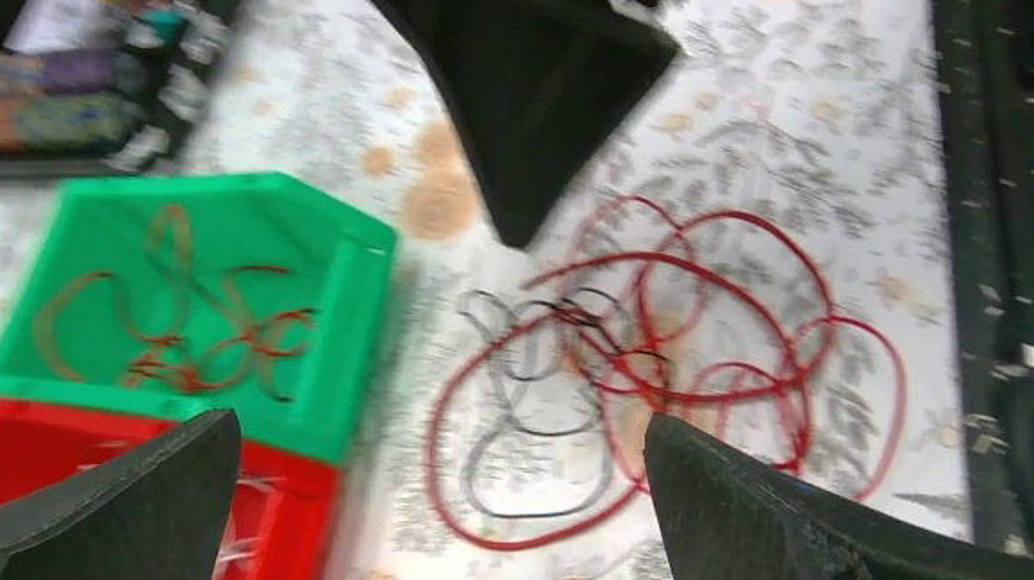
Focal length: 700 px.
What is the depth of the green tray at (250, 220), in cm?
36.4
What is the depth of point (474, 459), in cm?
32.3
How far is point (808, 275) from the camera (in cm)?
30.3
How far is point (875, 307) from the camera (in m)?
0.288
